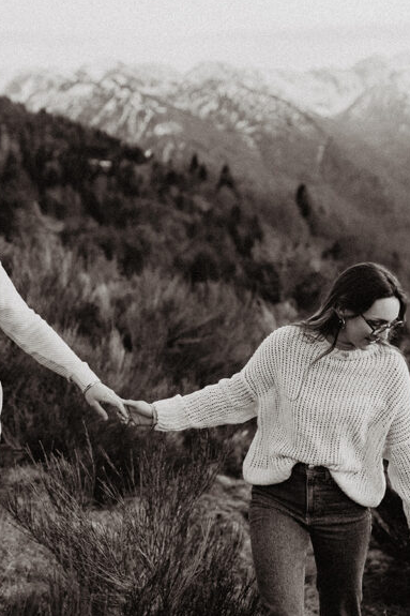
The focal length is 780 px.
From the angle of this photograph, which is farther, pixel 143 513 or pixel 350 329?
pixel 143 513

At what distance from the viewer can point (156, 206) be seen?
16228 millimetres

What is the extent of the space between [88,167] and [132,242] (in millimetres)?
6428

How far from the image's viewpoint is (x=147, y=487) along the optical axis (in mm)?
3574

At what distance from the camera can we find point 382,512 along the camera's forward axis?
4720 millimetres

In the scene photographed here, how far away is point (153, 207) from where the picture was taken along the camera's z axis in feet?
52.2

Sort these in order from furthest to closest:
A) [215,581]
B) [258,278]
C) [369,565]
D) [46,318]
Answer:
[258,278], [46,318], [369,565], [215,581]

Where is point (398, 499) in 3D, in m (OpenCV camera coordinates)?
(1.13, 1.11, 4.63)

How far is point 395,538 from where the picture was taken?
174 inches

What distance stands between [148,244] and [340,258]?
8.80 m

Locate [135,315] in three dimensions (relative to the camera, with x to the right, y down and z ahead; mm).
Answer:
(-620, 64, 6902)

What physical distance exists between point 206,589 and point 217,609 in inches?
3.1

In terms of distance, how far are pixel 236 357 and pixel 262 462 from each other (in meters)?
4.06

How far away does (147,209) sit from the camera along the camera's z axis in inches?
610

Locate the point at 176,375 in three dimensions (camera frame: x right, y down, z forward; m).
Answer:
(-0.24, 0.56, 6.51)

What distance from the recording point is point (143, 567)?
308cm

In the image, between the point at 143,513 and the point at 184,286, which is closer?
the point at 143,513

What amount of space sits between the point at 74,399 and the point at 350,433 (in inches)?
90.4

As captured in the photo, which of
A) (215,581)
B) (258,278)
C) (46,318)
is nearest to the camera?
(215,581)

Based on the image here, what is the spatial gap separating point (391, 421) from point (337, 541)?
46cm

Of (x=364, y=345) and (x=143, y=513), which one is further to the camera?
(x=143, y=513)

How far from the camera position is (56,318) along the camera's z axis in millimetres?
6264

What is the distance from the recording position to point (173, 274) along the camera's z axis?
1046 centimetres
